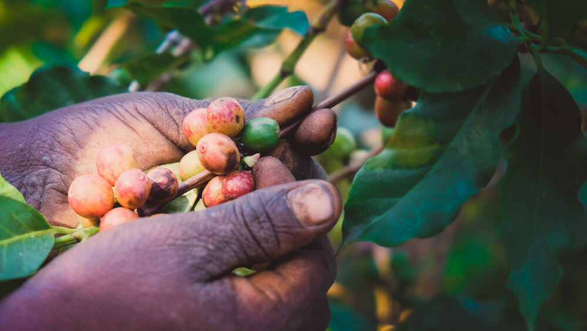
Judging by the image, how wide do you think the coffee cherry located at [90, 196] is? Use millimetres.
14
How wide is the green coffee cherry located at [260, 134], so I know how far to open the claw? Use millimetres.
12
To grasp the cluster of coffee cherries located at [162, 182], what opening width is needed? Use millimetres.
30
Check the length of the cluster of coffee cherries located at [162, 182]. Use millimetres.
73
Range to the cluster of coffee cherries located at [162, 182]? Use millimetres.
184
